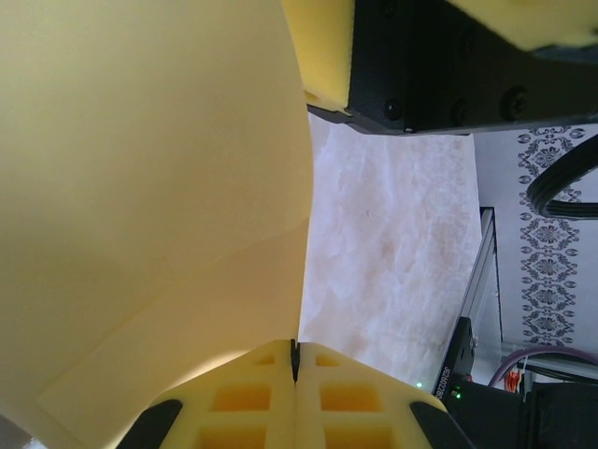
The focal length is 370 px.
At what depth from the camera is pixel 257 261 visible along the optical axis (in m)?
0.132

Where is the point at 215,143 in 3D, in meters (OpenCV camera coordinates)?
(-0.023, -0.025, 0.109)

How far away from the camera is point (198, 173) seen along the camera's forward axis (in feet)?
0.351

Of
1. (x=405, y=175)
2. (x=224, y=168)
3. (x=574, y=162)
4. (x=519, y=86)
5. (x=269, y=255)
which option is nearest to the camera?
(x=519, y=86)

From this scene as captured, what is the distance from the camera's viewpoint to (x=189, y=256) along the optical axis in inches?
4.27

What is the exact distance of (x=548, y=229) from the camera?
51.7 centimetres

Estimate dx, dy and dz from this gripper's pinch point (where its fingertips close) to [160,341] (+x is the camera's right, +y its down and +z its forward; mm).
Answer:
(-38, -2, 10)

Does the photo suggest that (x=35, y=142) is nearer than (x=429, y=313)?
Yes

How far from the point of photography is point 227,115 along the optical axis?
0.362 ft

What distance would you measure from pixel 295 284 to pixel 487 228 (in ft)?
1.508

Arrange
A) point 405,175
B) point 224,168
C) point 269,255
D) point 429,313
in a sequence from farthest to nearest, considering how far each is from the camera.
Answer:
point 429,313 > point 405,175 > point 269,255 > point 224,168

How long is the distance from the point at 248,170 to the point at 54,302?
67 millimetres

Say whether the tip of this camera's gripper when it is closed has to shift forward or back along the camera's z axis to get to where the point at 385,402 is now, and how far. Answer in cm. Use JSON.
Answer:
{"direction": "back", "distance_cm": 3.0}

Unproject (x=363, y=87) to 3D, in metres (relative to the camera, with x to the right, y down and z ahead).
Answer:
(0.018, -0.036, 0.095)

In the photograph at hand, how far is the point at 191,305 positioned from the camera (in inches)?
4.35

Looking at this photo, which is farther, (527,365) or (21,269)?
(527,365)

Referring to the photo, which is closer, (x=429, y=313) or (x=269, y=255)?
(x=269, y=255)

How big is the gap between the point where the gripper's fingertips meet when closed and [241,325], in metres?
0.039

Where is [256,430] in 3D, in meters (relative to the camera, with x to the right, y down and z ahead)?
(-0.006, 0.032, 0.058)

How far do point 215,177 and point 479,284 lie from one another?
46.7 cm

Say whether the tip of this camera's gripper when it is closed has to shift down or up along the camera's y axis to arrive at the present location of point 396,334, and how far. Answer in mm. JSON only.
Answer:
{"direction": "down", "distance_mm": 41}

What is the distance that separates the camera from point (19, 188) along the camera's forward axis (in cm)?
7.4

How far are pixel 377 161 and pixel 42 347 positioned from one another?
0.623 ft

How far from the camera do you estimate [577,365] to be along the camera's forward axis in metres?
0.583

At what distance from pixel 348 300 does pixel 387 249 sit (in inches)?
2.19

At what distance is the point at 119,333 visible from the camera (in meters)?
0.094

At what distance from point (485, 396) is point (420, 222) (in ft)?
0.587
